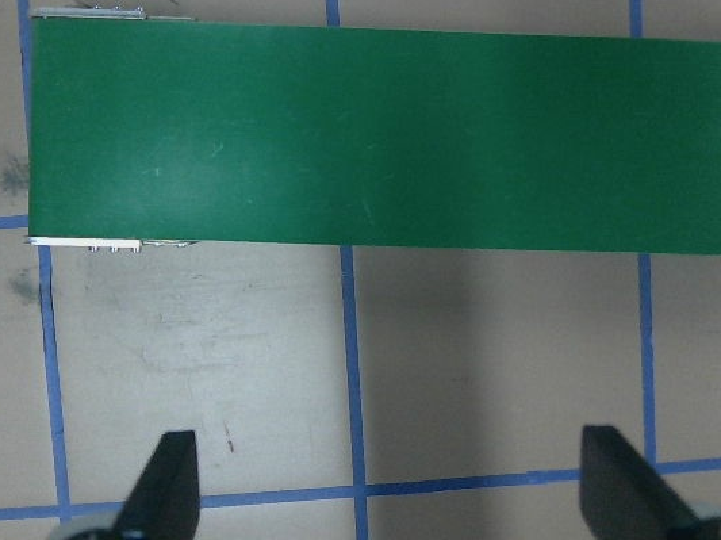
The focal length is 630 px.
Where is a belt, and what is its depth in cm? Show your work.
Position in the image: (374, 136)
Endpoints: (395, 245), (401, 30)
Span in pixels = sqrt((401 - 395)**2 + (245 - 30)**2) = 215 px
Real span ~ 14.9 cm
Distance from the camera = focal length * real span / span in pixels = 630 * 14.9 / 215 = 43.7 cm
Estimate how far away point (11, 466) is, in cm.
50.6
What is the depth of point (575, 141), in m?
0.440
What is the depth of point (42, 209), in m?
0.426
